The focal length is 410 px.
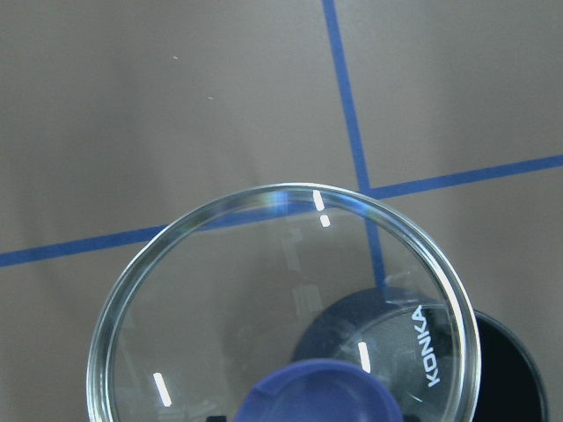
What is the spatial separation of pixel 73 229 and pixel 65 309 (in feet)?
0.20

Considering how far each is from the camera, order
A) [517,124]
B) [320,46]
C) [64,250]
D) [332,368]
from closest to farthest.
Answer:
[332,368]
[64,250]
[320,46]
[517,124]

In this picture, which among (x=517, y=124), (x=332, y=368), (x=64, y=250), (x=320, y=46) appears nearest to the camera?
(x=332, y=368)

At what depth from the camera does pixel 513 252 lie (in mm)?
364

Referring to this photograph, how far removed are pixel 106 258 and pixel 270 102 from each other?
179 millimetres

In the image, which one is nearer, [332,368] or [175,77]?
[332,368]

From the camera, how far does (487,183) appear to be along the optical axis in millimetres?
359

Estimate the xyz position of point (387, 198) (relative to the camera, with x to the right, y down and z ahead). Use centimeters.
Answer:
(9.0, -1.2, 34.8)

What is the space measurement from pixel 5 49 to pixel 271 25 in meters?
0.20

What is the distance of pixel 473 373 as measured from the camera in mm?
212

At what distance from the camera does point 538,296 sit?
1.210 ft

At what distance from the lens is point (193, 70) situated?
32.3cm

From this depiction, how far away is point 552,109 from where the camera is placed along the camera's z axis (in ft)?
1.20

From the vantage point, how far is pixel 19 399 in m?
0.31

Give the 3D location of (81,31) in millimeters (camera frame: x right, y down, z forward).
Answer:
(-153, -139, 311)

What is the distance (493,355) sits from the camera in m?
0.30

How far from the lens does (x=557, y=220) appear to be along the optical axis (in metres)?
0.37

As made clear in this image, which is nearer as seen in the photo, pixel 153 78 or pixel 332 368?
pixel 332 368

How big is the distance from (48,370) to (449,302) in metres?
0.29

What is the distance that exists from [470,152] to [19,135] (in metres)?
0.36

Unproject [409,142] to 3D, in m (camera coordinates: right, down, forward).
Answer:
(0.109, -0.060, 0.349)

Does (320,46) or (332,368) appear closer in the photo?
(332,368)

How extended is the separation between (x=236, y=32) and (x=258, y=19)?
21mm
